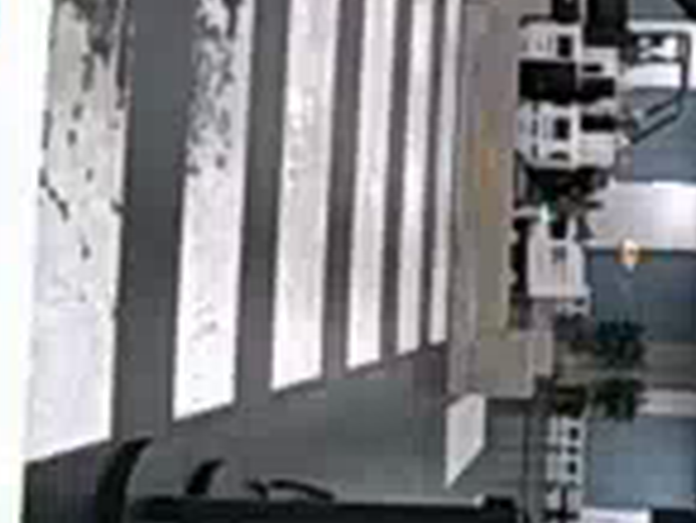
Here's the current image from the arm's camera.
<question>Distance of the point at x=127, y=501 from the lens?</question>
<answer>2.46 m</answer>
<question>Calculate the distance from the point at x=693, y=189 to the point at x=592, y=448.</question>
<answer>3.25 m</answer>
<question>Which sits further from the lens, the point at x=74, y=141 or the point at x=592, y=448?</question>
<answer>the point at x=592, y=448</answer>
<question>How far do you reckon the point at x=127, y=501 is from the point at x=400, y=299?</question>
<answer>2.92 m</answer>
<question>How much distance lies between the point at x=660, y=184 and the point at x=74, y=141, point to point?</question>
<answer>10.19 m</answer>
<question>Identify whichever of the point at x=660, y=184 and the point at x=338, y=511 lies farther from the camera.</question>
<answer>the point at x=660, y=184</answer>
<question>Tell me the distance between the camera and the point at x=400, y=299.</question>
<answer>5.26 m</answer>
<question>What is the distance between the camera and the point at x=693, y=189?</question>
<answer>11.44 m</answer>
